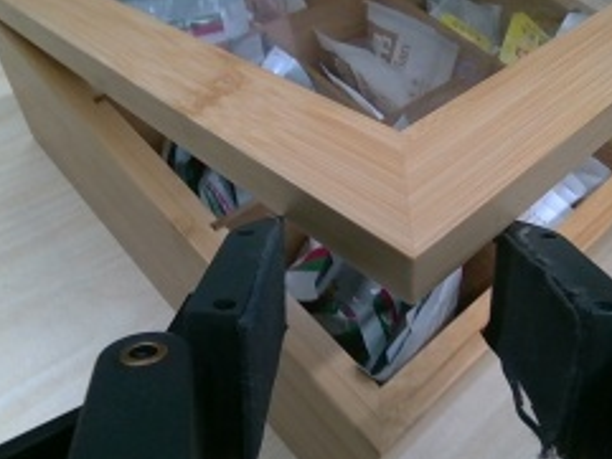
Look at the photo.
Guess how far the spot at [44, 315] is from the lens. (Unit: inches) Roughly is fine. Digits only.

9

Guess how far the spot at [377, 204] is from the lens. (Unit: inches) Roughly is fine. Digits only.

4

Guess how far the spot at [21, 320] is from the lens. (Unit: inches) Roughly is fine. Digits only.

9

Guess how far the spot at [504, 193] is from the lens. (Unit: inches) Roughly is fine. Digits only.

4

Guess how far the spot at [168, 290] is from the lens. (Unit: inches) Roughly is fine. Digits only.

9

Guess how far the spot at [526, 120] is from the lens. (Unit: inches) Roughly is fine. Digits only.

4

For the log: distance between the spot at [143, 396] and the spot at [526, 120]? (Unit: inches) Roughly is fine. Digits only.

3

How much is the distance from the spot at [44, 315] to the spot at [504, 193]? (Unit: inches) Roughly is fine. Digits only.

8

